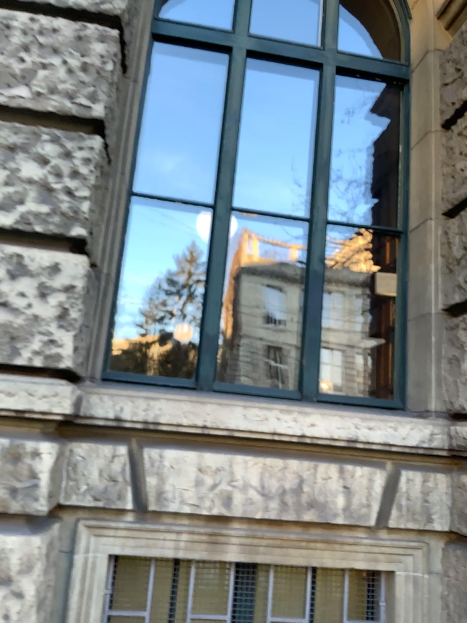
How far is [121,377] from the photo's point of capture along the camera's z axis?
7.97 ft

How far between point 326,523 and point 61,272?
4.98ft

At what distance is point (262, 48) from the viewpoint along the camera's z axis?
123 inches

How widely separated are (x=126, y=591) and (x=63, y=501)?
21.0 inches

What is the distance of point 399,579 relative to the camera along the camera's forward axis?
7.53 ft

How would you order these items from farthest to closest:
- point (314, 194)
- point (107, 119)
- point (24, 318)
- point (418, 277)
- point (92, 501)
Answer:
point (314, 194) → point (418, 277) → point (107, 119) → point (92, 501) → point (24, 318)

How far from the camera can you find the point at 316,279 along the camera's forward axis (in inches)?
110

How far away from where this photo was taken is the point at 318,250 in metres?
2.85

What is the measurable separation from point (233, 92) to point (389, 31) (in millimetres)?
1368

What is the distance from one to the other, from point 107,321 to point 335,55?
209 centimetres

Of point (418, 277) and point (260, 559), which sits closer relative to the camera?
point (260, 559)

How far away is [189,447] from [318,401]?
63cm

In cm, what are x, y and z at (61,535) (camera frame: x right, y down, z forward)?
(-68, 91, 206)

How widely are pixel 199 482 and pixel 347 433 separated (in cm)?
68

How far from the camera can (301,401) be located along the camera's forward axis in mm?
2393

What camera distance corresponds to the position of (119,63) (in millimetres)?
2383

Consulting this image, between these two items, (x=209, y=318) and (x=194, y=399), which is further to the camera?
(x=209, y=318)

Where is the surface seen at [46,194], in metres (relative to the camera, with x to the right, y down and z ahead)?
(-0.73, -0.43, 2.05)

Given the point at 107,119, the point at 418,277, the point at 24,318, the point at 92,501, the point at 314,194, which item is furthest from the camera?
the point at 314,194

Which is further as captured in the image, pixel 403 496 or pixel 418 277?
pixel 418 277

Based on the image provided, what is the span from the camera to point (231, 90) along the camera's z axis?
2982 mm

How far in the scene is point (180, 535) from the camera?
2.19 metres

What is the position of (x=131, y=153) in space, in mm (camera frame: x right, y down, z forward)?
(-517, -773, 2664)
